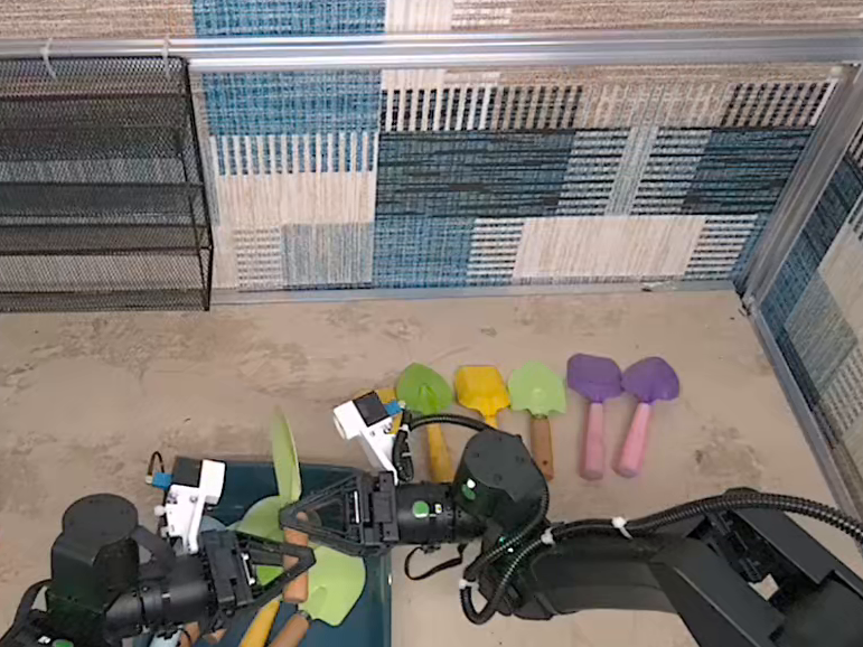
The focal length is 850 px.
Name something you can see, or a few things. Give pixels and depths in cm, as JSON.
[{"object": "black wire shelf rack", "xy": [27, 181], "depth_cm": 111.0}]
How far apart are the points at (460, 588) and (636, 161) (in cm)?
66.5
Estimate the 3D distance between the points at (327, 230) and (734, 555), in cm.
75.8
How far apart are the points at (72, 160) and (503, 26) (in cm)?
55.7
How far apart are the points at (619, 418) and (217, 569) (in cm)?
62.4
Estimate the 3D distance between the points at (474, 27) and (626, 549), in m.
0.629
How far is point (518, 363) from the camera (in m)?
1.139
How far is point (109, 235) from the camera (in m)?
1.180
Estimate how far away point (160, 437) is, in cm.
106.9
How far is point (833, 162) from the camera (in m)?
1.072
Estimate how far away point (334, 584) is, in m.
0.938
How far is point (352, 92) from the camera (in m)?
1.029
